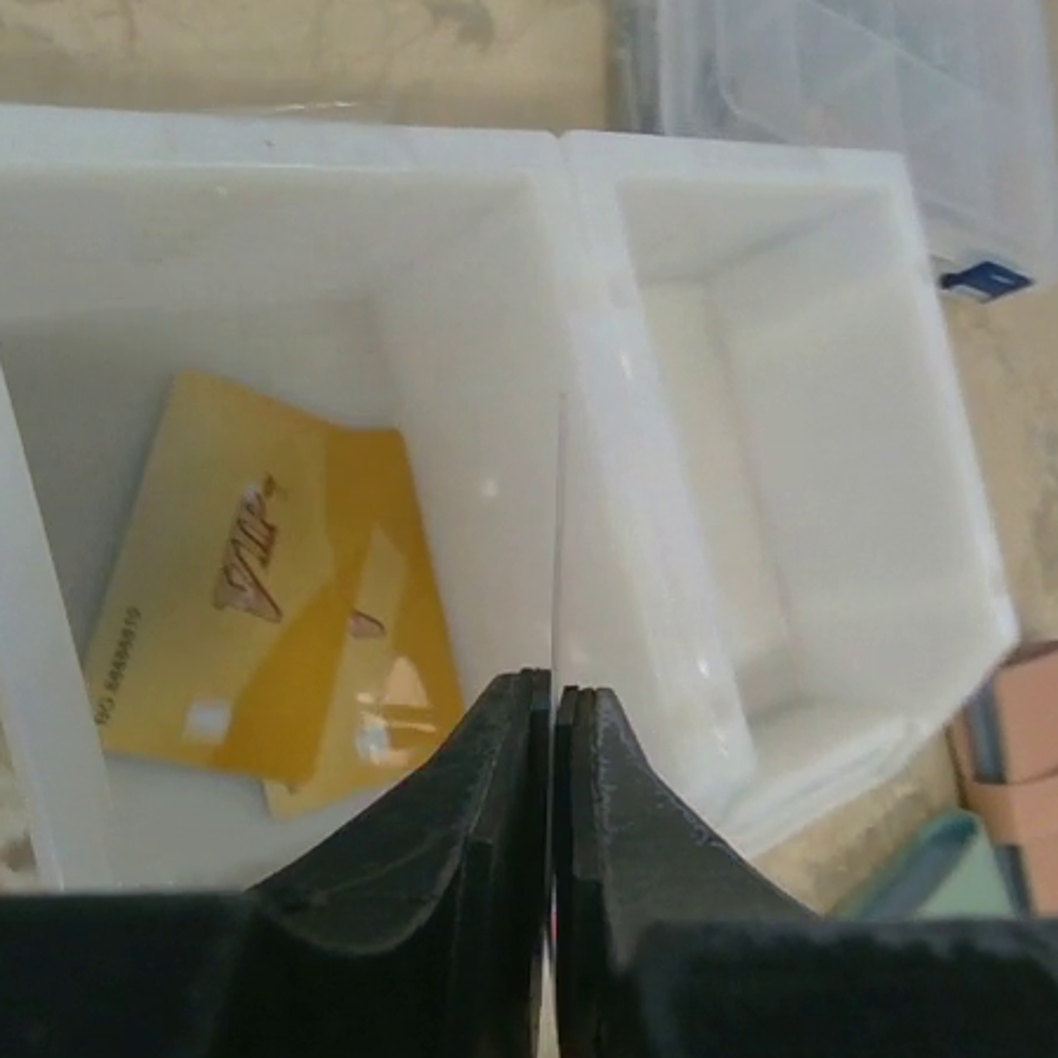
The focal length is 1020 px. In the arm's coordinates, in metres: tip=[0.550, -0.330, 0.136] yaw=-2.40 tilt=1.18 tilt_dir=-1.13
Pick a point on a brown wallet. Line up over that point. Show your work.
Brown wallet: pixel (1023, 736)
Spot straight below the gripper: (297, 725)
Error right in the image ≈ 0.266 m
Error up in the image ≈ 0.005 m
Image right, in the arm's axes = (cos(yaw), sin(yaw)) = (cos(-2.40), sin(-2.40)) = (-0.737, -0.675)
Image up, in the arm's axes = (-sin(yaw), cos(yaw)) = (0.675, -0.737)
Move = error right × image right + error up × image up = 0.266 × (-0.737, -0.675) + 0.005 × (0.675, -0.737) = (-0.193, -0.183) m
New position = tip + move = (0.550, -0.330) + (-0.193, -0.183) = (0.357, -0.513) m
Distance to move = √((-0.193)² + (-0.183)²) = 0.266 m
Lined up already (within 0.02 m)? 0.266 ≥ 0.02, so no
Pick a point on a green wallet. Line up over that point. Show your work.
Green wallet: pixel (939, 880)
Spot straight below the gripper: (297, 725)
Error right in the image ≈ 0.214 m
Error up in the image ≈ -0.043 m
Image right, in the arm's axes = (cos(yaw), sin(yaw)) = (cos(-2.40), sin(-2.40)) = (-0.737, -0.675)
Image up, in the arm's axes = (-sin(yaw), cos(yaw)) = (0.675, -0.737)
Move = error right × image right + error up × image up = 0.214 × (-0.737, -0.675) + (-0.043) × (0.675, -0.737) = (-0.187, -0.113) m
New position = tip + move = (0.550, -0.330) + (-0.187, -0.113) = (0.363, -0.443) m
Distance to move = √((-0.187)² + (-0.113)²) = 0.218 m
Lined up already (within 0.02 m)? 0.218 ≥ 0.02, so no
